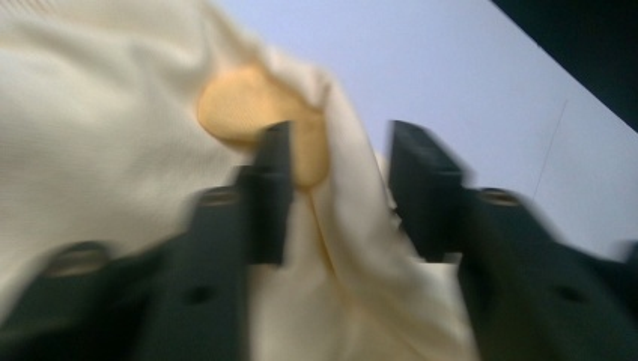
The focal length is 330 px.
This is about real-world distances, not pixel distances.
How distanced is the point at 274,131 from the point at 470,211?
62mm

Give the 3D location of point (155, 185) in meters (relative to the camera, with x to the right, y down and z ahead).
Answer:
(-0.056, 0.002, 0.112)

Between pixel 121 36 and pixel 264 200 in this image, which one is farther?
pixel 121 36

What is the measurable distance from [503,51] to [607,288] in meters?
0.32

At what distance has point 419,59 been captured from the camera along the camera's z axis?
239mm

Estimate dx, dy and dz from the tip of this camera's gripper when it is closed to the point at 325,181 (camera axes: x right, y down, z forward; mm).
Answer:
(-2, 5, 32)

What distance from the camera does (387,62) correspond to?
0.22 meters

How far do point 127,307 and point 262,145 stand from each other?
55 mm

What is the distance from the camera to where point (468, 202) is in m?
0.08

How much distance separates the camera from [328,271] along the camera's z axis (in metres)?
0.13

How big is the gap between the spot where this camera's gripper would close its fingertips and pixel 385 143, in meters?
0.08

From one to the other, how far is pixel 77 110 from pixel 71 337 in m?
0.09

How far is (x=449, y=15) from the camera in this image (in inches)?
11.79

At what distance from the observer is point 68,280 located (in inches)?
2.22

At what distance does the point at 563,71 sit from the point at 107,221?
43.4cm

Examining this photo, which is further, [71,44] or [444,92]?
[444,92]

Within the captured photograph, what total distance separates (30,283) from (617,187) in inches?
14.78

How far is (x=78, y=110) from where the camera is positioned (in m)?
0.11

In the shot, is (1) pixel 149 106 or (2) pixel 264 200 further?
(1) pixel 149 106

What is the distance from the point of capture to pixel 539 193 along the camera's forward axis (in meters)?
0.22

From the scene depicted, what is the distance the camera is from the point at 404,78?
219 mm

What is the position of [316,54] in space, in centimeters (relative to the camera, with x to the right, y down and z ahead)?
(-0.1, -7.4, 19.2)

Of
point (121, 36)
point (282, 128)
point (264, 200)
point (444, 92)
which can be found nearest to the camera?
point (264, 200)

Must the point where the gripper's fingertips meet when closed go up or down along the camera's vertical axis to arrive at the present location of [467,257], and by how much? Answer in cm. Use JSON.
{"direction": "down", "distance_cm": 2.3}

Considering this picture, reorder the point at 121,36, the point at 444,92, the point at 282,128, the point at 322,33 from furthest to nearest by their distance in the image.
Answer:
the point at 444,92
the point at 322,33
the point at 121,36
the point at 282,128

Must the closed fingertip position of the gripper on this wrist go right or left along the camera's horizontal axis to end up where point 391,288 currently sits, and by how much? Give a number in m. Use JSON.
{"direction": "right", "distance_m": 0.022}

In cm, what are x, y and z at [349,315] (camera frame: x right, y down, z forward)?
(1.2, 5.1, 12.3)
